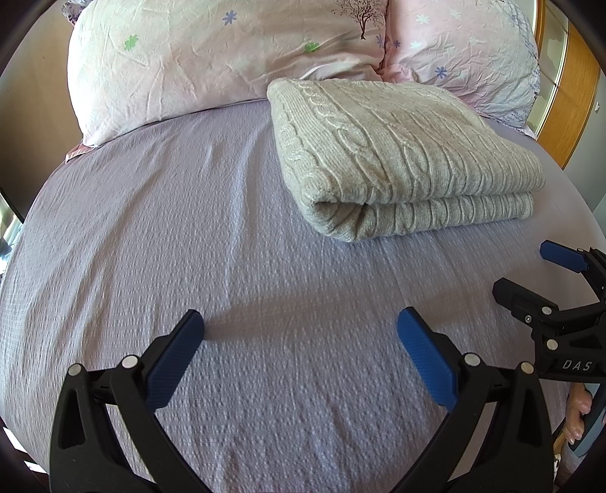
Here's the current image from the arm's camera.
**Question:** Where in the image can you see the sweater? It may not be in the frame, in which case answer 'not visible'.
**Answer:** (398, 152)

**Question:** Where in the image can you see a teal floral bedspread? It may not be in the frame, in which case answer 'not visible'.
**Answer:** not visible

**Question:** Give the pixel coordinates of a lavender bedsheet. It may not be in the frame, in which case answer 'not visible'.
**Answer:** (152, 228)

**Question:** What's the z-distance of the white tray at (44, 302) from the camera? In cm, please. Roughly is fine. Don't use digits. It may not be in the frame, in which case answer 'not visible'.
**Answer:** not visible

